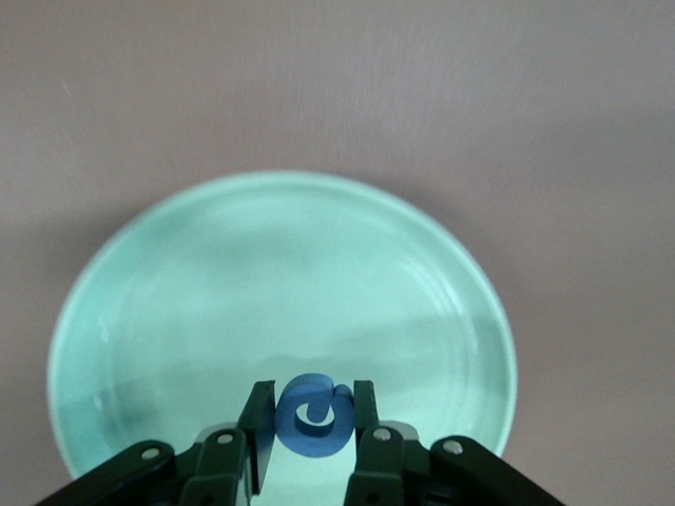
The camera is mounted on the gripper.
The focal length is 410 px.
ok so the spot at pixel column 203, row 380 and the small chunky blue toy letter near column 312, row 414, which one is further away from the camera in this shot the spot at pixel column 203, row 380
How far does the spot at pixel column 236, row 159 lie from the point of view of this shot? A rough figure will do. 18 centimeters
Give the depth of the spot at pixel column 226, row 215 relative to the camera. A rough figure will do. 17 centimeters
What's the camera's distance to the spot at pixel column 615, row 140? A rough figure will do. 18 centimeters
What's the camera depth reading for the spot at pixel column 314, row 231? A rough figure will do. 18 centimeters
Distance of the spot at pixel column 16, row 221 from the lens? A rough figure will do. 18 centimeters
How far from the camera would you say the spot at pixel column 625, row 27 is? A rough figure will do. 17 centimeters
